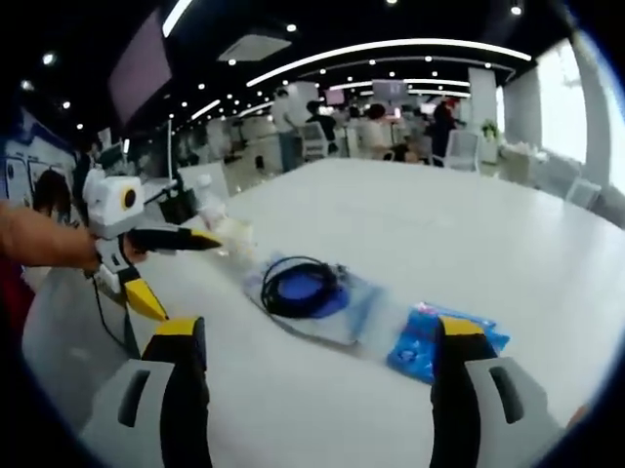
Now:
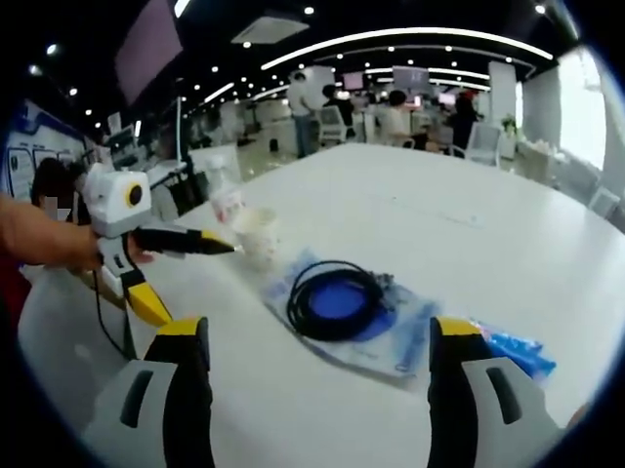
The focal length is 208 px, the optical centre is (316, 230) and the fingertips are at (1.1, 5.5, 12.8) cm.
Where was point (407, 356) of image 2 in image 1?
[356, 328]
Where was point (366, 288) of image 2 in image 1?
[324, 276]
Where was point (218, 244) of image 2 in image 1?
[207, 240]
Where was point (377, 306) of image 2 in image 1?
[331, 290]
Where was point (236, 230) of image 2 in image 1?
[221, 235]
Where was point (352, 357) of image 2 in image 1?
[312, 330]
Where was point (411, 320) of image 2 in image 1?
[360, 301]
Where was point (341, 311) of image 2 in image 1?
[302, 294]
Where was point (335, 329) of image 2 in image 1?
[298, 308]
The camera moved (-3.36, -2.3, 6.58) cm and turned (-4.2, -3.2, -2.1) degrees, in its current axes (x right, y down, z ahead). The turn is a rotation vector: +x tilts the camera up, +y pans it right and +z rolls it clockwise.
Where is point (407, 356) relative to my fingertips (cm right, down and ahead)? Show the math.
Match in image 1: (356, 328)
Lens distortion: too large to triangulate
Depth ≈ 16.1 cm
Right of the camera ≈ 8.9 cm
Down from the camera ≈ 12.3 cm
From the fingertips = (right, down, depth) - fingertips = (8.9, 12.3, 16.1) - (1.1, 5.5, 12.8) = (7.8, 6.8, 3.3) cm
If I closed now, would that point be between the fingertips? no
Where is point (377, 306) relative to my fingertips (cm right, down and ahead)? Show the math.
Match in image 1: (331, 290)
Lens distortion: too large to triangulate
Depth ≈ 21.3 cm
Right of the camera ≈ 6.8 cm
Down from the camera ≈ 8.5 cm
From the fingertips = (right, down, depth) - fingertips = (6.8, 8.5, 21.3) - (1.1, 5.5, 12.8) = (5.7, 3.0, 8.5) cm
If I closed now, would that point be between the fingertips? no
